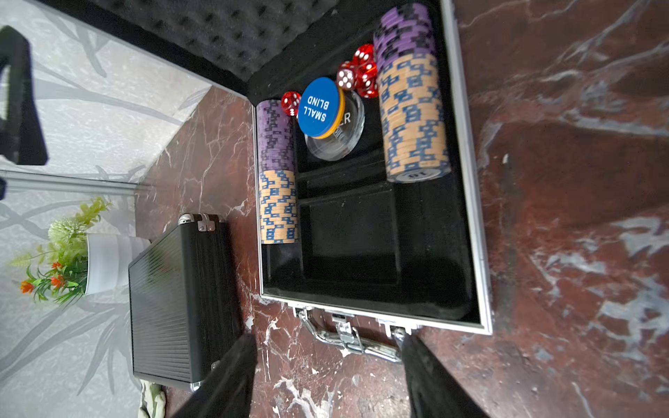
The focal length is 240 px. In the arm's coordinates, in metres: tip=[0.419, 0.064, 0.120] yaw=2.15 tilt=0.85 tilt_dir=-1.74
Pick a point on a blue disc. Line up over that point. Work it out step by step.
Blue disc: at (318, 107)
Going straight down, the gripper lands at: (401, 302)
Offset right in the image ≈ -0.075 m
Offset up in the image ≈ 0.146 m
Image right, in the arm's axes = (cos(yaw), sin(yaw)) = (cos(2.15), sin(2.15)) = (-0.547, 0.837)
Image up, in the arm's axes = (-sin(yaw), cos(yaw)) = (-0.837, -0.547)
Move = offset right * image right + offset up * image up = -0.075 * (-0.547, 0.837) + 0.146 * (-0.837, -0.547) = (-0.081, -0.143) m
New position = tip + move = (0.419, 0.064) + (-0.081, -0.143) = (0.338, -0.079) m
Length of the move = sqrt((-0.081)^2 + (-0.143)^2) = 0.164 m
Lined up already (within 0.02 m)? 0.164 >= 0.02, so no
